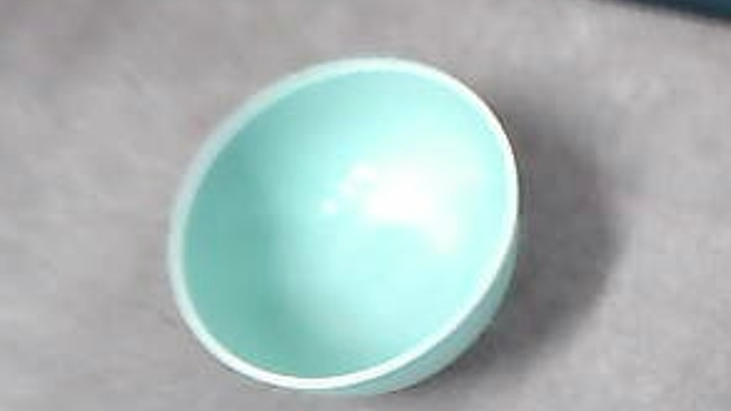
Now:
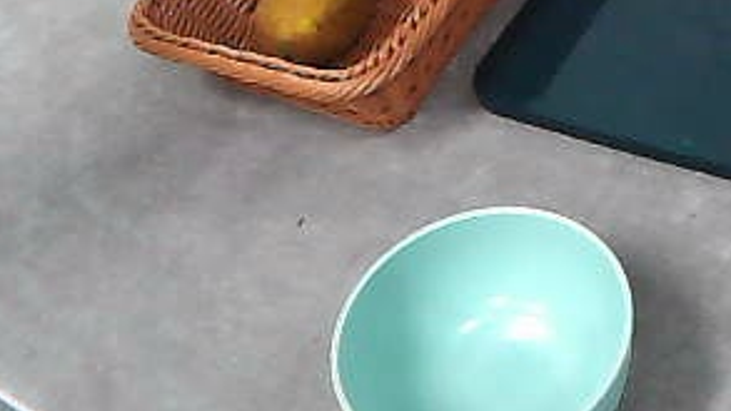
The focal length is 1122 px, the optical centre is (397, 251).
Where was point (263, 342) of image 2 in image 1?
[103, 233]
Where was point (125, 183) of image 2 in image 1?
out of view
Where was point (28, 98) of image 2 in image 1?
out of view
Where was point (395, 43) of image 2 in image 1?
out of view
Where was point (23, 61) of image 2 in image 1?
out of view
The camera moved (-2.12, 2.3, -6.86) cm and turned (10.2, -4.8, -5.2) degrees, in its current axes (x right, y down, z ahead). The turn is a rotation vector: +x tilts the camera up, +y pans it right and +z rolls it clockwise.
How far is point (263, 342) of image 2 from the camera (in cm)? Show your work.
Same point in image 1: (103, 233)
Lens distortion: small
With the camera's turn undone = (103, 233) rotated by (-10.2, 4.8, 5.2) degrees = (193, 410)
Shift in x = 193 - 263 = -70 px
Pixels from centre = 193 - 397 = -204 px
Depth = (focal length × move right - pixels from centre × move ahead) / shift = (1122 × (-2.12) - (-204) × (-6.86)) / (-70) = (-2378.64 - 1399.44) / (-70) = -3778.08 / (-70) = 54.0 cm
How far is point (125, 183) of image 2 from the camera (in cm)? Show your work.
Same point in image 1: out of view, so can't triangulate
Depth ≈ 64.4 cm
